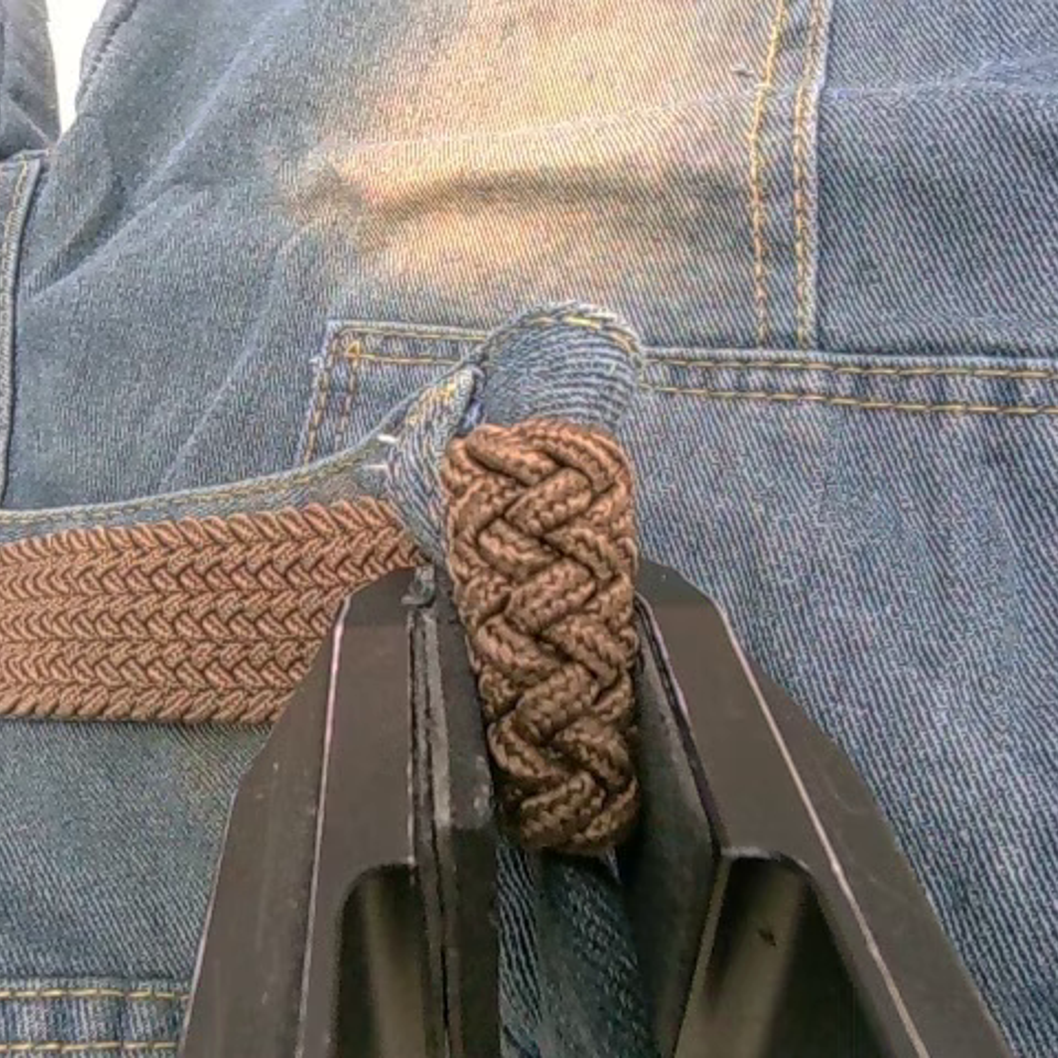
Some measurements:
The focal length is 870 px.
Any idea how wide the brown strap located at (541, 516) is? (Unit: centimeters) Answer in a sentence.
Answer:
From the image, the width of the brown strap located at (541, 516) is estimated at 1.4 cm.
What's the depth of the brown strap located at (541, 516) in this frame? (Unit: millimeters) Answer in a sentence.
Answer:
The distance between the lens and the brown strap located at (541, 516) is 73 mm.
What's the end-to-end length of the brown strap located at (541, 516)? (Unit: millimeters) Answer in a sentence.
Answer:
Judging from the image, the brown strap located at (541, 516) is about 36 mm long.
